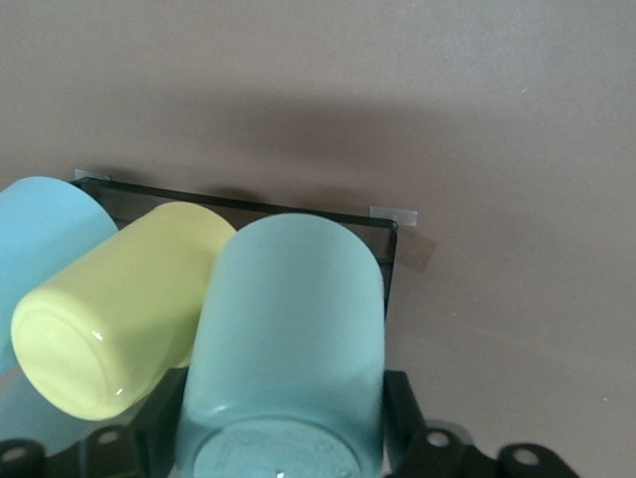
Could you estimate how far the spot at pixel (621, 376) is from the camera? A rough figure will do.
309 millimeters.
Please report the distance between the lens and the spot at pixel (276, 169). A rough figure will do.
297 millimeters.
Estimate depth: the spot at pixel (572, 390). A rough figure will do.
319 millimeters.
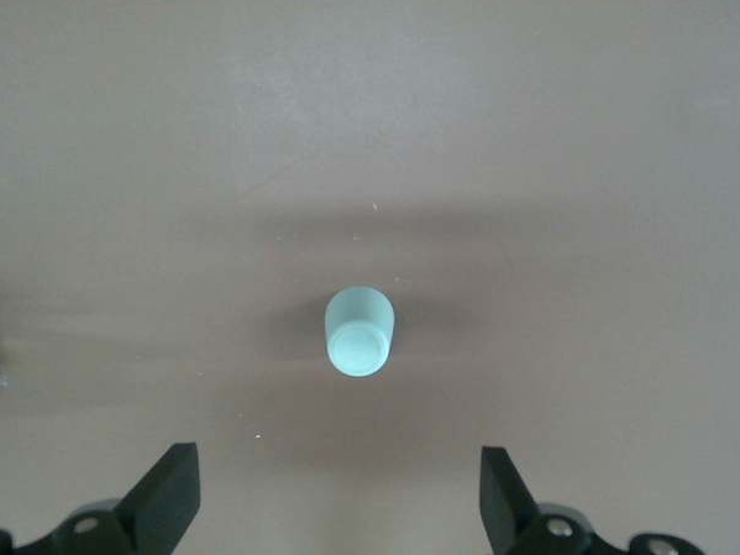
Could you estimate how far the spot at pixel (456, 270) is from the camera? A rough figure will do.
506 millimeters.
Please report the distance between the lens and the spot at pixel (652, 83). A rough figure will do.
458 millimeters.
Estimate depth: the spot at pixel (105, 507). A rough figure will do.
573 millimeters.
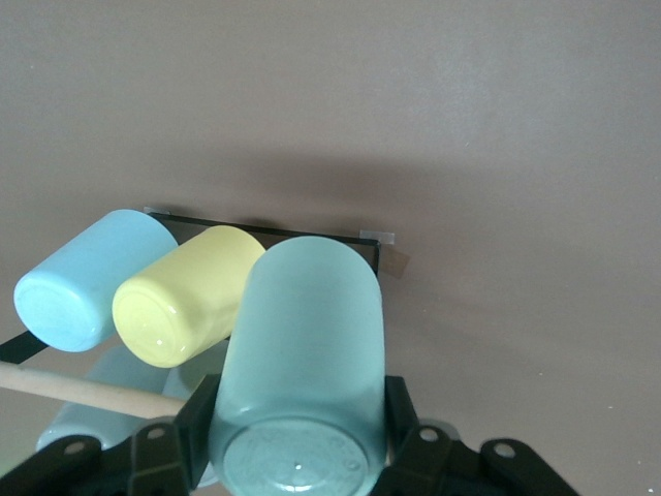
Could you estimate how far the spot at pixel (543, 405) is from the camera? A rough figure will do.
372 millimeters.
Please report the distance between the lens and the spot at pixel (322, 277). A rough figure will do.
155 millimeters.
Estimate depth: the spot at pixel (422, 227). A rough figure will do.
340 millimeters.
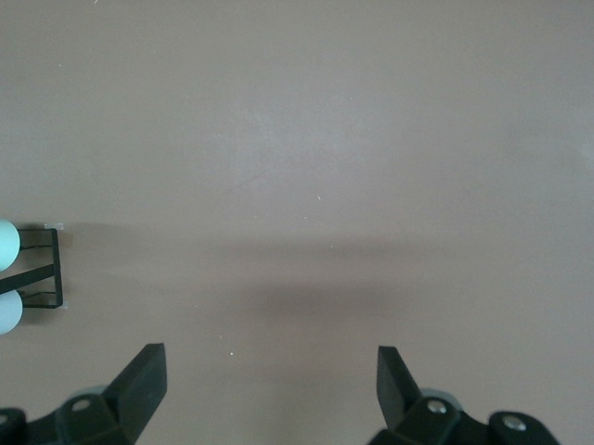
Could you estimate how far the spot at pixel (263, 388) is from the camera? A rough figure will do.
609 millimeters.
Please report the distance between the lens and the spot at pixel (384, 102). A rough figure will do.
551 millimeters.
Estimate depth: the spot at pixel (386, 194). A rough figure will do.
568 millimeters.
